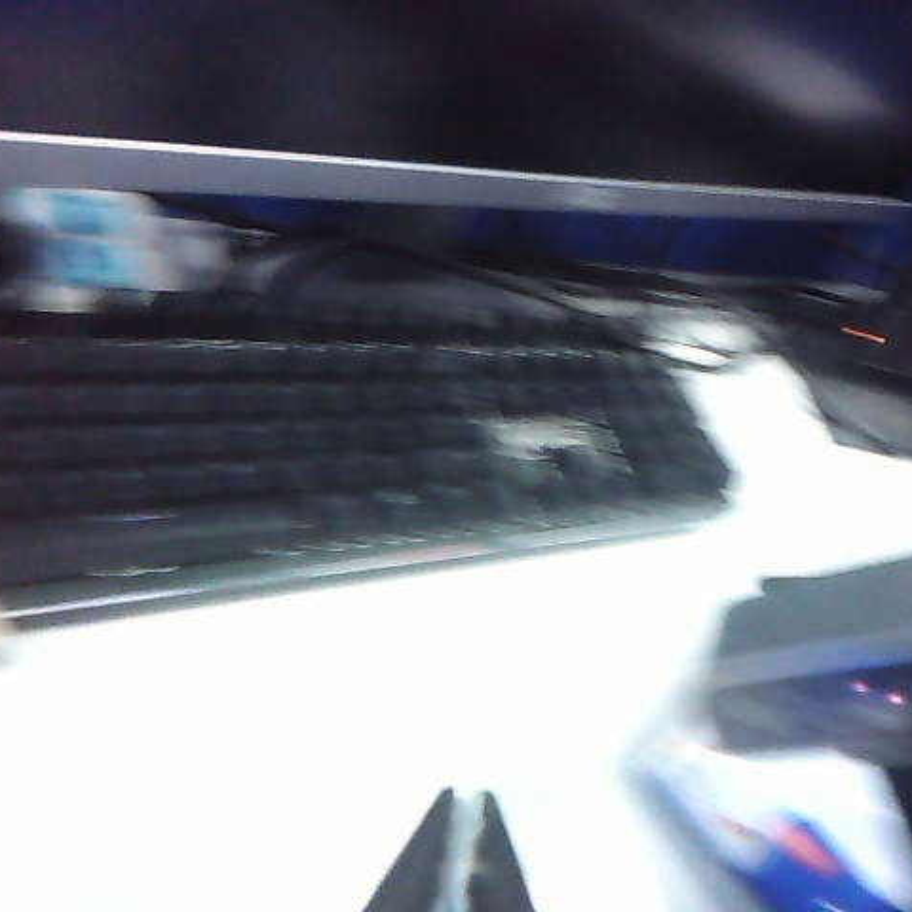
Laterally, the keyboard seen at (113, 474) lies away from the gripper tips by 0.145 m left.
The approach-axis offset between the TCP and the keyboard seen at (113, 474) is 0.195 m.
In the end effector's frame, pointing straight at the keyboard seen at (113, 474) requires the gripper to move down.
